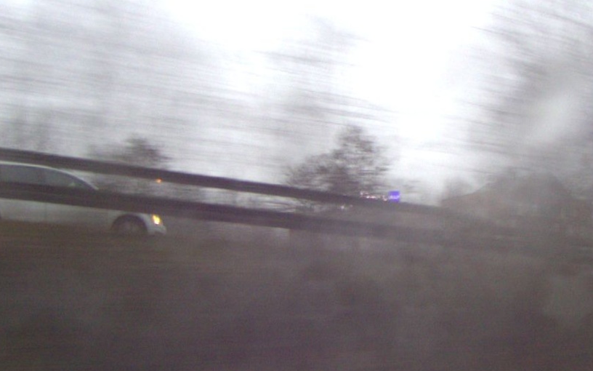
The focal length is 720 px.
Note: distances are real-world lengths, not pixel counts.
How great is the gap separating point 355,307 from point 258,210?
205 cm

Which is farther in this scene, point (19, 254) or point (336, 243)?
point (336, 243)

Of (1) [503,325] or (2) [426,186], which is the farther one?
(1) [503,325]

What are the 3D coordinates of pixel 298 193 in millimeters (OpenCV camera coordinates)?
(29, 119, 9725)

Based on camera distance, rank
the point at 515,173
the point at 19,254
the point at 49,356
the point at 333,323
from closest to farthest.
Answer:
the point at 49,356 → the point at 19,254 → the point at 333,323 → the point at 515,173

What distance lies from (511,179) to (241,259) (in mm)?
4848

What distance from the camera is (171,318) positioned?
923 cm

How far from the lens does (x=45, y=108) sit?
8.00 metres

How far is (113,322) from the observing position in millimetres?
8400

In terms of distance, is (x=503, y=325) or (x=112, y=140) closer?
(x=112, y=140)

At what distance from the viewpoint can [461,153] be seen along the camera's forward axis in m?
11.6

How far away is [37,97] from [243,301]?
143 inches

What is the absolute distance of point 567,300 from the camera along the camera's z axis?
11.8 meters

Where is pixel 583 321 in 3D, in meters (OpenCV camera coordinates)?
(4.92, 2.23, 11.97)

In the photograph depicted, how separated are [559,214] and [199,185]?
6.51 metres

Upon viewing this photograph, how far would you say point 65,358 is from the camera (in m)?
7.67

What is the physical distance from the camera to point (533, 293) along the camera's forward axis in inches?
452

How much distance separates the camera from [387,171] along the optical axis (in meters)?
10.8

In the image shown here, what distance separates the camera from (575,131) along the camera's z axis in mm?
11120

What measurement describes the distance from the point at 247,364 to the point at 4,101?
13.7 ft

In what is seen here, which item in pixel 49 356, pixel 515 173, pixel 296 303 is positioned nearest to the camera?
pixel 49 356

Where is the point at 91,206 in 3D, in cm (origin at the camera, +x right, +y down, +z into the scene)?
(-241, 25, 852)

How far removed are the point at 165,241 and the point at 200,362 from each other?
1.51 m
